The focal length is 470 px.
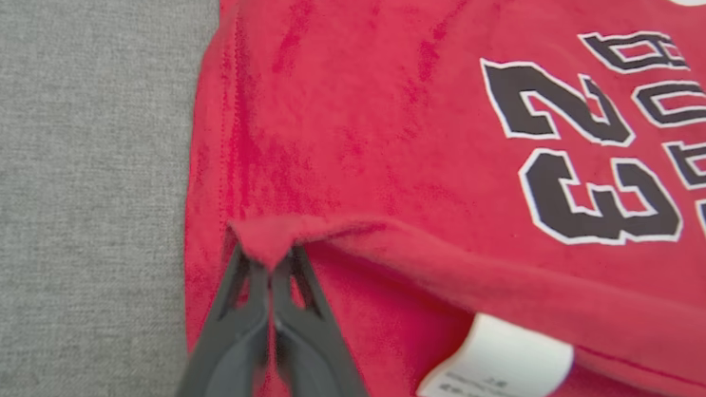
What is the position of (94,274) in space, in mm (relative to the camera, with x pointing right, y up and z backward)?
(-80, -24, -134)

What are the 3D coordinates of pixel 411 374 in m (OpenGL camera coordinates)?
(0.018, -0.055, -0.147)

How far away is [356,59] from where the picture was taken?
0.690 ft

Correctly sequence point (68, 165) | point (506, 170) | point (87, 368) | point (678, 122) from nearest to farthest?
point (87, 368)
point (68, 165)
point (506, 170)
point (678, 122)

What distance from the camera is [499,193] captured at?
8.08 inches

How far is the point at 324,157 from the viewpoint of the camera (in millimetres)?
180

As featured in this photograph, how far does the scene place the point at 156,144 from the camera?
16.2 centimetres

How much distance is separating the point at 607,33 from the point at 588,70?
3.3cm

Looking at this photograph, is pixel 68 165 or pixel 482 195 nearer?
pixel 68 165

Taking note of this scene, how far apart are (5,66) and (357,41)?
0.15 m

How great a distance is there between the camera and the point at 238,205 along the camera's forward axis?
158 millimetres

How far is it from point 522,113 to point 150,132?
0.552 feet

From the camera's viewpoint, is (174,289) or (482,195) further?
(482,195)

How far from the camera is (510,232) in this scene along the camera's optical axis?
19.8cm

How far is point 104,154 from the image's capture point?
0.15 metres

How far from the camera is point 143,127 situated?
0.16 m

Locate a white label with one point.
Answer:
(499, 365)

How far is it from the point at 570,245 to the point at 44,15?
0.24m
